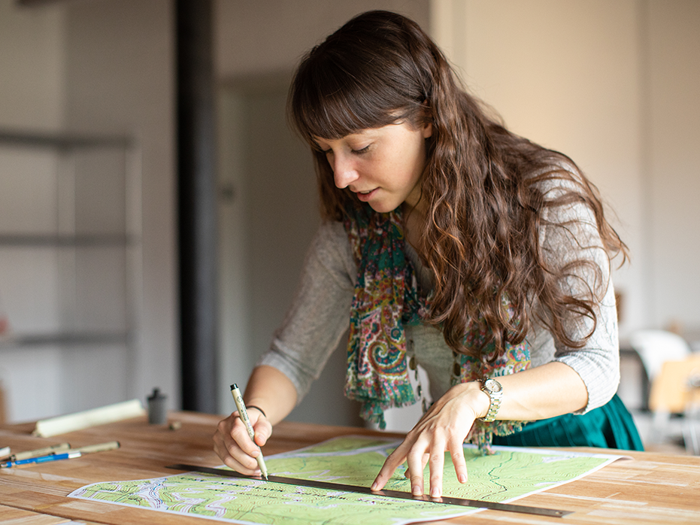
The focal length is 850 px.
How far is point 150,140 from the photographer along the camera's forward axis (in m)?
4.58

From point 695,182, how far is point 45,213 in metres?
4.11

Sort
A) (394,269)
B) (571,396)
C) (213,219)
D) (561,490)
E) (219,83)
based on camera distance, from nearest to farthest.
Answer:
(561,490) < (571,396) < (394,269) < (213,219) < (219,83)

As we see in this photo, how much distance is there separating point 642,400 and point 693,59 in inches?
88.6

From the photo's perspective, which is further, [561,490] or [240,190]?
[240,190]

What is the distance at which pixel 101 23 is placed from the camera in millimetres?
4824

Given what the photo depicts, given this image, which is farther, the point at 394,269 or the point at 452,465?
the point at 394,269

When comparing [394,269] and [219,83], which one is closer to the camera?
[394,269]

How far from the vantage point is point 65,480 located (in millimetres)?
1315

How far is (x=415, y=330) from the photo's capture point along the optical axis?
166 cm

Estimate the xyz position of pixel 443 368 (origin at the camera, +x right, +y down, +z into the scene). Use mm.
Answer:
(183, 206, 1652)

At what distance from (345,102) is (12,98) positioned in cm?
402

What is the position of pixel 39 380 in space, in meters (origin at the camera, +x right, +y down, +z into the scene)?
(-1.82, 0.70, 4.91)

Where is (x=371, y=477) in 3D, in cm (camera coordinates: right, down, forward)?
(3, 33, 129)

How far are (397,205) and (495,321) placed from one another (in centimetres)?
29

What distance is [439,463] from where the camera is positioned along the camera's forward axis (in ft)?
3.80

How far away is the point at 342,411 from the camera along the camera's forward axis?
13.3 ft

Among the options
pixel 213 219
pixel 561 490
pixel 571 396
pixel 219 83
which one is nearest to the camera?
pixel 561 490

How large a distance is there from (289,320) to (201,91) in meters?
1.87

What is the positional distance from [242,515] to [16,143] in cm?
410

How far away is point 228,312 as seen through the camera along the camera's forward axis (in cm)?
436

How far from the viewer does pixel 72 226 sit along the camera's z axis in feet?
16.3

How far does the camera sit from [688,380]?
4265 millimetres
